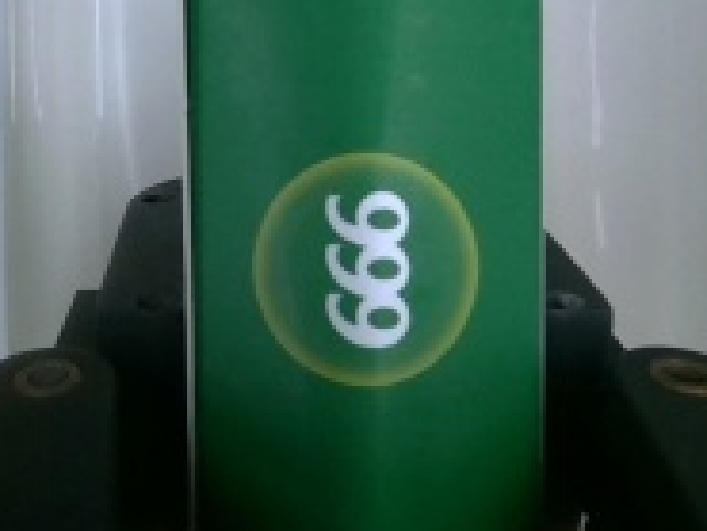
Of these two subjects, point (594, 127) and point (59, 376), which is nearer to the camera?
point (59, 376)

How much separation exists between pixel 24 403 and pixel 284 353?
23mm

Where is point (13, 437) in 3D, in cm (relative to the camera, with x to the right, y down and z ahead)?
(-2.7, 1.4, 6.4)

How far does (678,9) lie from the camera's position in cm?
32.8

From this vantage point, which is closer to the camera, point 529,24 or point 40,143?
point 529,24

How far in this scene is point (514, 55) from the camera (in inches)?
2.64

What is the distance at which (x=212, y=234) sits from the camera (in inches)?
2.62

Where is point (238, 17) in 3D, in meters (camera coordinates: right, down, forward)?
(-0.009, -0.020, 0.064)

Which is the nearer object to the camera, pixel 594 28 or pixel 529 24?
pixel 529 24

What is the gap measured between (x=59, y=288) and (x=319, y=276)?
0.814 feet

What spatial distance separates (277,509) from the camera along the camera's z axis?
0.069 metres

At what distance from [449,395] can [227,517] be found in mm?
21

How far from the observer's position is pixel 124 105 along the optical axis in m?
0.289

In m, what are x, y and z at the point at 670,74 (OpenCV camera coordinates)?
(0.120, -0.074, 0.330)

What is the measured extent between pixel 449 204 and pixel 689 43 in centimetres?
30.0

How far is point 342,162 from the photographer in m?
0.065

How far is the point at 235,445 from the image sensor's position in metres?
0.069

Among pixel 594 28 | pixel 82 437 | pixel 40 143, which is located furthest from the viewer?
pixel 594 28

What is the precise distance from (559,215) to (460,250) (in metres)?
0.272

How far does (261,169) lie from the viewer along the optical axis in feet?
0.215

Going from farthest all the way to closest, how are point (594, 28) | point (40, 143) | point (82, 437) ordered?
point (594, 28) → point (40, 143) → point (82, 437)

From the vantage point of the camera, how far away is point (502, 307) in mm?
69
